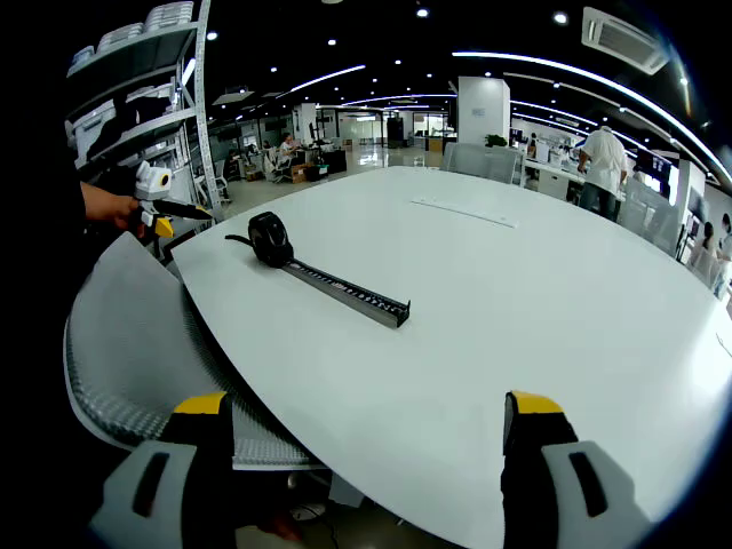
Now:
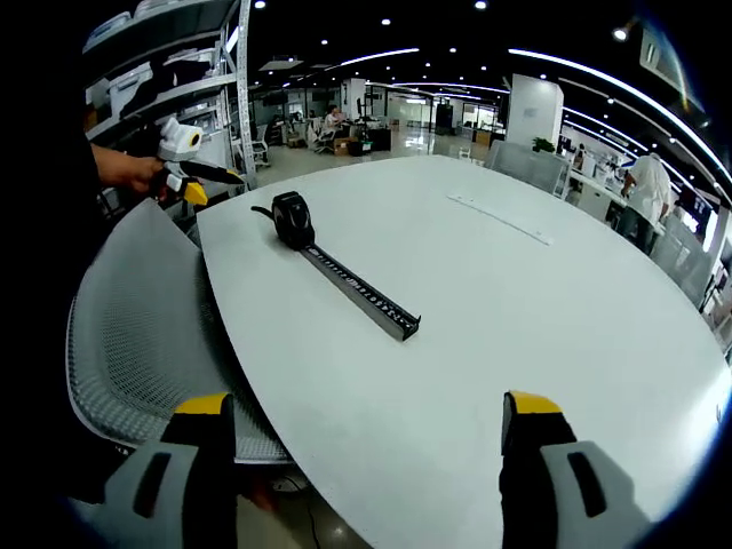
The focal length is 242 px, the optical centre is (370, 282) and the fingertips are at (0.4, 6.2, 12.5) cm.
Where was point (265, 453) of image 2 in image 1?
[279, 457]
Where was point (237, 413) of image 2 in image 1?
[240, 416]
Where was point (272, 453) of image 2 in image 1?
[288, 457]
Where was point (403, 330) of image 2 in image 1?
[396, 317]
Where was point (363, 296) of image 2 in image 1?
[351, 296]
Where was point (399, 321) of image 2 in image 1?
[391, 311]
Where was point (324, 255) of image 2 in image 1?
[305, 267]
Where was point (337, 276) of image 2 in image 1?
[323, 283]
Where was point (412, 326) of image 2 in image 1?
[403, 312]
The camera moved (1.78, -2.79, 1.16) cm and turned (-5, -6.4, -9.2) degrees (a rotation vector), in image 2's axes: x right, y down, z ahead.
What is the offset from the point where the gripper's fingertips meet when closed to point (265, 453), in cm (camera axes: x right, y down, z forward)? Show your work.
In image 1: (279, 457)
Lens distortion: too large to triangulate
Estimated depth ≈ 14.6 cm
Right of the camera ≈ -8.5 cm
Down from the camera ≈ 13.8 cm
Offset = (right, down, depth) - fingertips = (-8.5, 13.8, 14.6) - (0.4, 6.2, 12.5) = (-8.9, 7.6, 2.1) cm
Between the fingers? no
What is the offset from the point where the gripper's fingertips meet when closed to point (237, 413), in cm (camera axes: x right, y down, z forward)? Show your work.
In image 1: (240, 416)
Lens distortion: too large to triangulate
Estimated depth ≈ 17.5 cm
Right of the camera ≈ -12.3 cm
Down from the camera ≈ 12.1 cm
Offset = (right, down, depth) - fingertips = (-12.3, 12.1, 17.5) - (0.4, 6.2, 12.5) = (-12.7, 5.9, 5.0) cm
Between the fingers? no
